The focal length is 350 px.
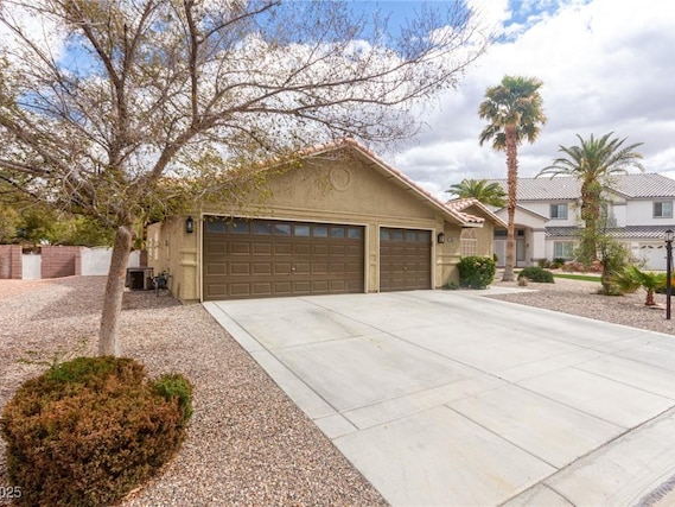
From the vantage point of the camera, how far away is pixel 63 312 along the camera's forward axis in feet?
27.4

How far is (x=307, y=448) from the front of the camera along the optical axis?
9.96 ft

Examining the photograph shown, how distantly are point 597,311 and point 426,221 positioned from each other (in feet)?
19.8

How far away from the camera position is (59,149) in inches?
134

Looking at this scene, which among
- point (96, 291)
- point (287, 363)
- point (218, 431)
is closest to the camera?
point (218, 431)

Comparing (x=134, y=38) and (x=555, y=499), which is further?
(x=134, y=38)

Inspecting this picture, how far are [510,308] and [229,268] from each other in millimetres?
8144

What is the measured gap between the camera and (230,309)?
8.77 m

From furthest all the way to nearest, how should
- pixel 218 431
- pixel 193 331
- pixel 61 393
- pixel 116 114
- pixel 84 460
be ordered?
1. pixel 193 331
2. pixel 116 114
3. pixel 218 431
4. pixel 61 393
5. pixel 84 460

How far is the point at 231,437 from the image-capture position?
3133 mm

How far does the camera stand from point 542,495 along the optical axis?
2.57 metres

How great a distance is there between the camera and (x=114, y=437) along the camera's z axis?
230 centimetres

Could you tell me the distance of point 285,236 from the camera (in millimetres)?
10736

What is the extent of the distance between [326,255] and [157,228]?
292 inches

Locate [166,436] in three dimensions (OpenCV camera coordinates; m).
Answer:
(-1.28, 1.36, 2.58)

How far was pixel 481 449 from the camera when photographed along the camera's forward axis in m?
3.09

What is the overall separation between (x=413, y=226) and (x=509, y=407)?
31.9 ft

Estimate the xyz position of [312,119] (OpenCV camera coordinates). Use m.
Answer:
(-0.36, -1.94, 5.02)

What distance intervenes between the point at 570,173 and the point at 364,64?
2481cm

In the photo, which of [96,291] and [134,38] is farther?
[96,291]

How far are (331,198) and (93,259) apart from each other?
1569 cm

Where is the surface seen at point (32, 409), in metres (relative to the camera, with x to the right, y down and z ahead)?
(-2.19, 1.11, 2.48)

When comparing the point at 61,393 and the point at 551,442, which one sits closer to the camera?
the point at 61,393
